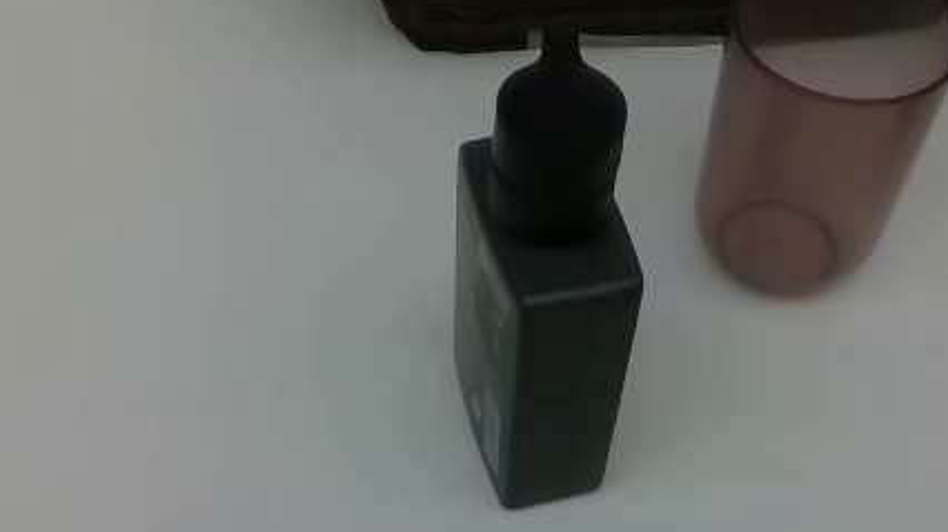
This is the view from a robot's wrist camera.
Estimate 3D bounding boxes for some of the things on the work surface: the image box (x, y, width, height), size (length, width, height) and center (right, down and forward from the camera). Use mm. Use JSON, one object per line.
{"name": "black rectangular bottle", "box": [454, 36, 189, 472], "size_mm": [58, 37, 138], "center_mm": [18, 9, 373]}

